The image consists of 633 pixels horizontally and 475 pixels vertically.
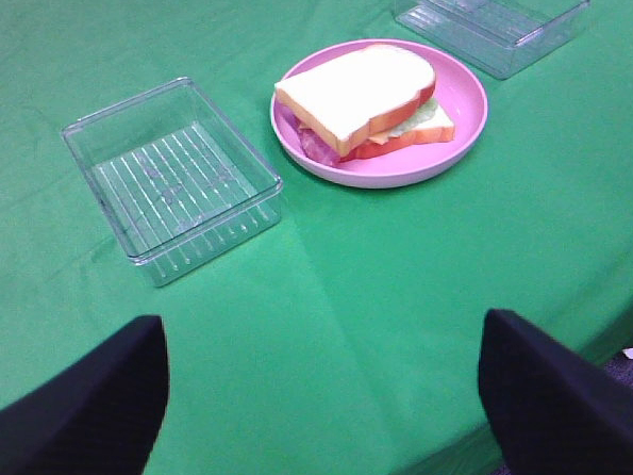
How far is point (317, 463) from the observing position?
340mm

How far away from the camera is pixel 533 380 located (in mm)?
96

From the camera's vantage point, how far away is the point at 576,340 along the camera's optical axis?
380 mm

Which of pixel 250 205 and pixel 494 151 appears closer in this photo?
pixel 250 205

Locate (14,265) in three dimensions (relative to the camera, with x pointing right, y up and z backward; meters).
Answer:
(-0.256, -0.024, -0.454)

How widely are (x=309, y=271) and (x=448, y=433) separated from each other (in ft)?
0.517

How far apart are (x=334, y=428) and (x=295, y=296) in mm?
104

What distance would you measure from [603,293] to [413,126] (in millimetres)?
214

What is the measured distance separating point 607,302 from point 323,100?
0.286 metres

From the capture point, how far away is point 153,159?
523 millimetres

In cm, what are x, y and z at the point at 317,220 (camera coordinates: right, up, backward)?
(0.1, 1.5, -46.0)

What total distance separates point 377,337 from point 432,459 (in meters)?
0.087

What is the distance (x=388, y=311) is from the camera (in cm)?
40.2

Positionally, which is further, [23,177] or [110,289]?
[23,177]

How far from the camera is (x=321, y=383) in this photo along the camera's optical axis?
371 millimetres

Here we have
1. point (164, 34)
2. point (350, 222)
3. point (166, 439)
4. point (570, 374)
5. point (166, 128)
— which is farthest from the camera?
point (164, 34)

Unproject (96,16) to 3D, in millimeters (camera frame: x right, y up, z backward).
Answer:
(-298, 299, -706)

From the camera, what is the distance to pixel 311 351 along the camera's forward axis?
38.6 cm

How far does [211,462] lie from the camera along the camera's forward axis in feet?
1.133

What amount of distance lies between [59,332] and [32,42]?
45.2 centimetres

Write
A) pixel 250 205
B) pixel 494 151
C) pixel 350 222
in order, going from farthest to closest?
pixel 494 151, pixel 350 222, pixel 250 205

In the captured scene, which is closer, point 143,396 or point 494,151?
point 143,396

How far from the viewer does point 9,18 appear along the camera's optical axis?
2.354ft
